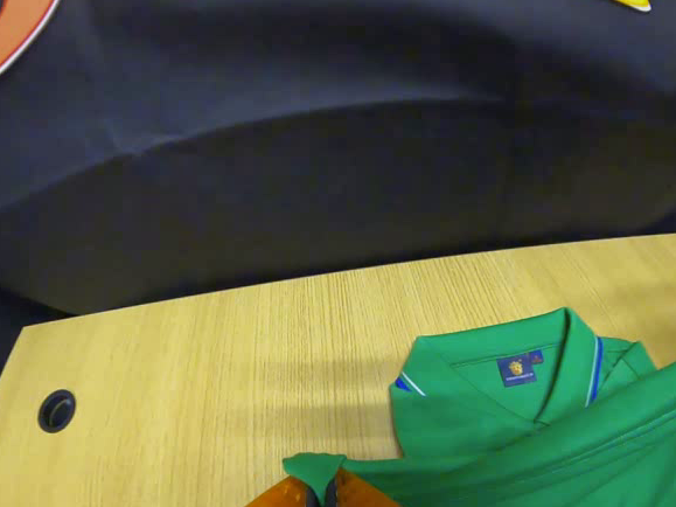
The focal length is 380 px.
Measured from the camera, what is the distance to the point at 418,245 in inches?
14.00

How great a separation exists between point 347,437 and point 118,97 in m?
0.331

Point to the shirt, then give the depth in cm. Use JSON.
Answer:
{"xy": [573, 456], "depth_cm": 16.7}

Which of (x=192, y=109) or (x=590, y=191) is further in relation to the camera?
(x=590, y=191)

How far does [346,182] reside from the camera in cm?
30.8

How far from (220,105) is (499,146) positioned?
8.81 inches

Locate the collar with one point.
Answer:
[515,368]

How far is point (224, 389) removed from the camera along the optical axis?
0.268 m

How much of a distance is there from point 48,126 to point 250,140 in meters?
0.179

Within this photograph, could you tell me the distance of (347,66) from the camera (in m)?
0.235

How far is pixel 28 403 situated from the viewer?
0.270m

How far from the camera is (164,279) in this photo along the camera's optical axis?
350 mm

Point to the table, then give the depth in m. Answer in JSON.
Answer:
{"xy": [164, 409], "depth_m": 0.256}

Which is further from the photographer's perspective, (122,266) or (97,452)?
(122,266)

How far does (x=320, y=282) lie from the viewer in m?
0.354

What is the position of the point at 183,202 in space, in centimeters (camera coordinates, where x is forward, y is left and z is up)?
(30.2, 13.1, 5.4)

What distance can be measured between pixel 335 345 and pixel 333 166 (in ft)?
0.540

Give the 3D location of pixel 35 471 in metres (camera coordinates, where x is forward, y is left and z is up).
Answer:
(0.200, 0.283, -0.207)

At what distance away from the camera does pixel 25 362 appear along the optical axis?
322 mm
